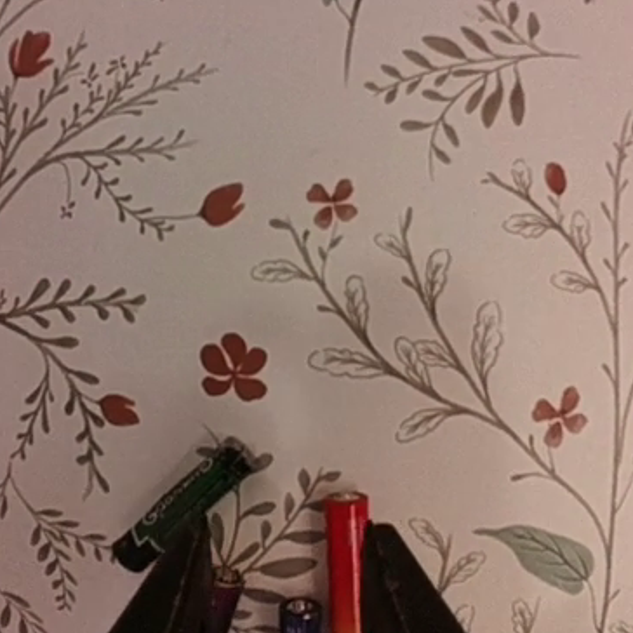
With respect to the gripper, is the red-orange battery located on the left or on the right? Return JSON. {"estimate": "right"}
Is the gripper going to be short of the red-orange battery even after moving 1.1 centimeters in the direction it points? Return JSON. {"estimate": true}
